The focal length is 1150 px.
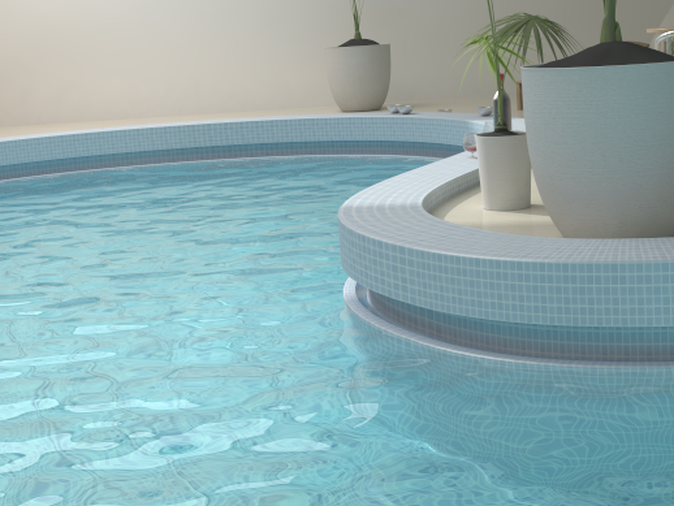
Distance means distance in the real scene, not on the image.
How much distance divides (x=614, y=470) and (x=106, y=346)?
2.09 m

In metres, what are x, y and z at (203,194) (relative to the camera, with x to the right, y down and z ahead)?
(-0.93, -0.41, 8.05)

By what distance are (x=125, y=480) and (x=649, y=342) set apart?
1.66m

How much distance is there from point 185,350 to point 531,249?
127 centimetres

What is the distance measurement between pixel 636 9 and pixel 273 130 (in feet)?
14.9

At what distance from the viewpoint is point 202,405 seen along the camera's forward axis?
3481mm

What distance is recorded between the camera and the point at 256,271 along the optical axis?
5.35m

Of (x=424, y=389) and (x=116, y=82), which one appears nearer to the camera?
(x=424, y=389)

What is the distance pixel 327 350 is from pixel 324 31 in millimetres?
8723

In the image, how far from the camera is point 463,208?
510 cm

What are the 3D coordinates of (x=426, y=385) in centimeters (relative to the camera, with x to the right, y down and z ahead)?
(27, 40, 351)

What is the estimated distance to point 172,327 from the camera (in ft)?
14.5

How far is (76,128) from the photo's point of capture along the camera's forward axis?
11.7 m

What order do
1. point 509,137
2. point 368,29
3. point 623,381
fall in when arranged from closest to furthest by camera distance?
1. point 623,381
2. point 509,137
3. point 368,29

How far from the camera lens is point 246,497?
277 centimetres

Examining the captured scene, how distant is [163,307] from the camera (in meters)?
4.76

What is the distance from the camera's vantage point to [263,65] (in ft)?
40.5

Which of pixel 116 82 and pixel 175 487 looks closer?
pixel 175 487

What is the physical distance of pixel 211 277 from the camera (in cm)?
528

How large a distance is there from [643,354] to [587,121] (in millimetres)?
811

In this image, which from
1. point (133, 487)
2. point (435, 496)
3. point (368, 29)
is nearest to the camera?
point (435, 496)

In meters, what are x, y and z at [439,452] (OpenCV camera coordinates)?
(0.26, 0.51, 2.97)

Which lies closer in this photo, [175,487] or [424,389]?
[175,487]
